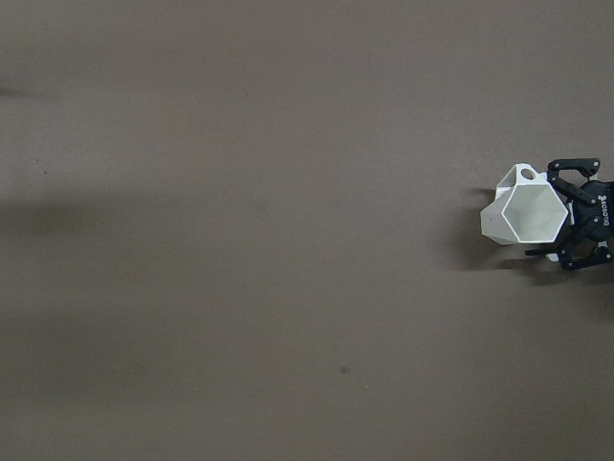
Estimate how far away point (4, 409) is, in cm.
82.5
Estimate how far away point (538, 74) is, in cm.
87.9
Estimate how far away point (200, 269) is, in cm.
84.7
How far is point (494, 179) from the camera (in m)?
0.857
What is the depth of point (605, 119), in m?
0.875
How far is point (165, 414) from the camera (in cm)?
83.5
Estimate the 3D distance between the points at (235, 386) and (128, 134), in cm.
40.3
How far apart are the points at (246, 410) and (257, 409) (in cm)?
1.6
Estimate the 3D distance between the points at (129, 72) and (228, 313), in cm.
39.2
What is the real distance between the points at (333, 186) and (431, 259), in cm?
18.0
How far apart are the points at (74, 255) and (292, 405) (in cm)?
38.3
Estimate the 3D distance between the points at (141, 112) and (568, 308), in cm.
69.0
